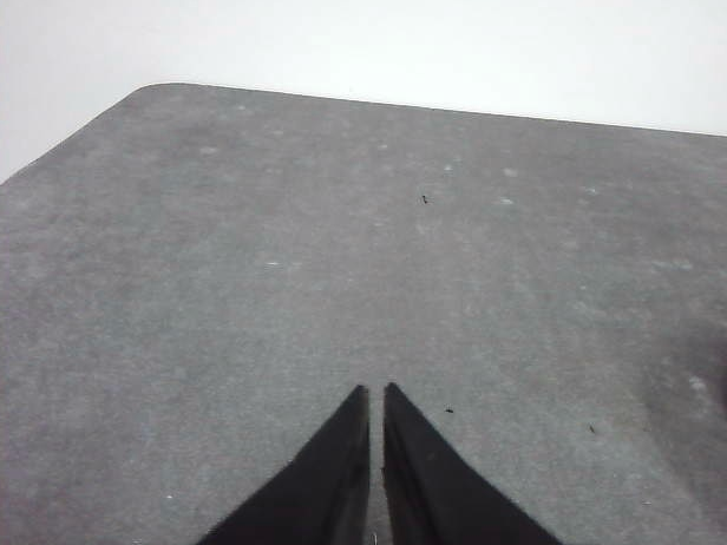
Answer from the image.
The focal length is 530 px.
[request] Looking at this photo, is point column 696, row 300 or point column 486, row 339 farther from where the picture was taken?
[reply] Point column 696, row 300
[request] Looking at this photo, is point column 295, row 313 or point column 539, row 11 farther from where the picture was taken?
[reply] Point column 539, row 11
[request] Looking at this photo, is point column 497, row 139 or point column 418, row 332 farther from where the picture was taken?
[reply] Point column 497, row 139
[request] What distance separates point column 418, row 332 from point column 539, row 11? Write numbers in words.
[reply] Forty-nine centimetres
[request] Can you estimate how far point column 227, row 367 is from point column 696, row 300? Write numbers in words.
[reply] Thirty-two centimetres
[request] Looking at this photo, what's the depth of point column 227, row 367? Write numbers in words.
[reply] Twenty-eight centimetres
[request] How far would I have to move to get from point column 486, row 339 to point column 295, row 313 in a straight line? Write numbers in words.
[reply] Twelve centimetres
